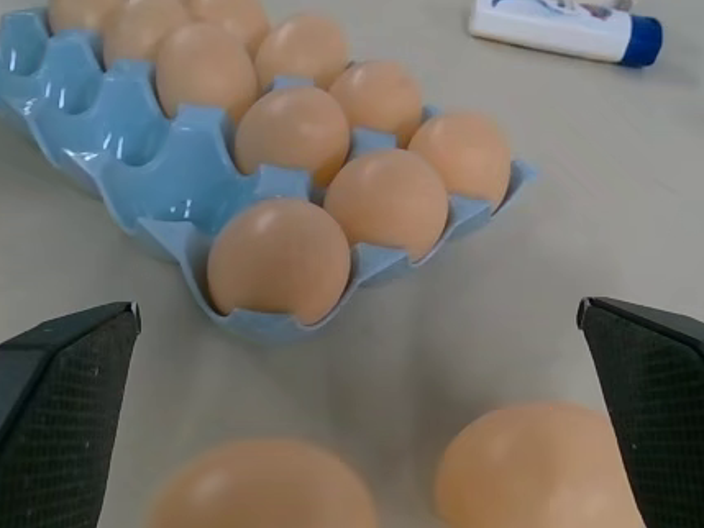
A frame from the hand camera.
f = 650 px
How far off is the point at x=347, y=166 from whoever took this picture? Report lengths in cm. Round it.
About 22 centimetres.

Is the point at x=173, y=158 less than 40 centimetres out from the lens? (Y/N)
Y.

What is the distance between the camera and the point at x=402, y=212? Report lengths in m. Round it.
About 0.21 metres.

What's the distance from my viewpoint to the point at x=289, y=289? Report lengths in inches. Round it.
About 7 inches.

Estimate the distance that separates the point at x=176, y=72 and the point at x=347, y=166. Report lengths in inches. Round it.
About 3 inches.

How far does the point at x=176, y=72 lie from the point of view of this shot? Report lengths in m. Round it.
About 0.25 metres.

